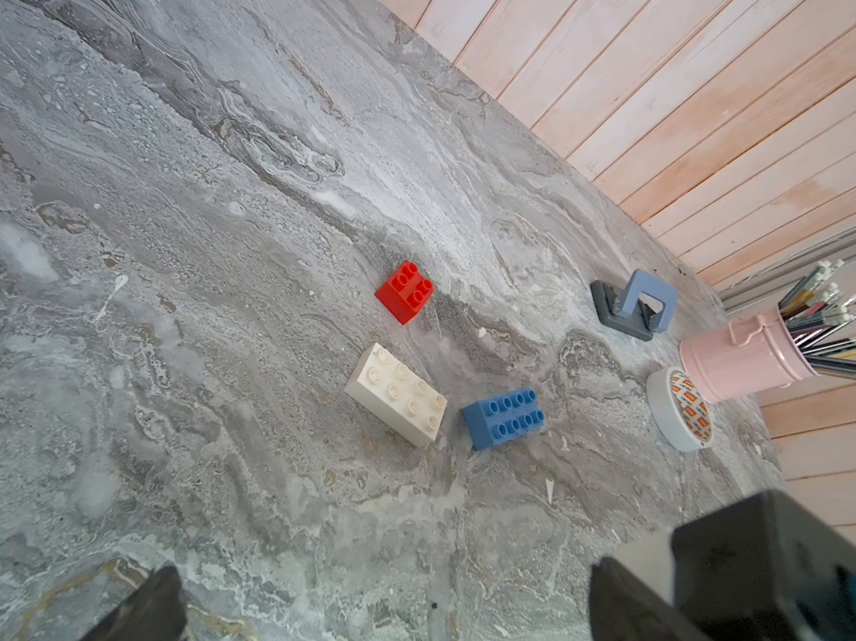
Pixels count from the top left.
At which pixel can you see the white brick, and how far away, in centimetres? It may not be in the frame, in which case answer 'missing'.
(399,393), 26.0 centimeters
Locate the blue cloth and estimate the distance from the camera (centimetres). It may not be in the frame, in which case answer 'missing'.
missing
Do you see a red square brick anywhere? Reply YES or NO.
YES.
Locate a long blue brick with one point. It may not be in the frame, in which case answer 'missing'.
(504,417)
